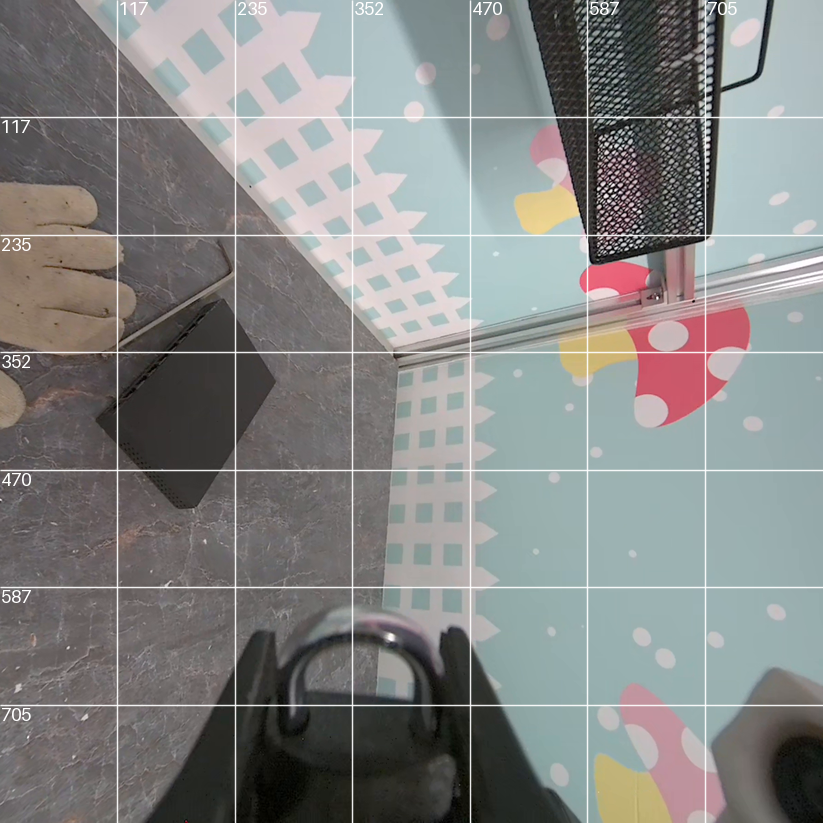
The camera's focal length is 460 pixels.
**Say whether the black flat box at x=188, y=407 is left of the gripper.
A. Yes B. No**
A.

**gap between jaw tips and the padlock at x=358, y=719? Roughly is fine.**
17mm

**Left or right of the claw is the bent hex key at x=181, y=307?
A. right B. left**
B.

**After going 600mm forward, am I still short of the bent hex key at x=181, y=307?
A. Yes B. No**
B.

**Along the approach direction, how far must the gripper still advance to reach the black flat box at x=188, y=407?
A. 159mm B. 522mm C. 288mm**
C.

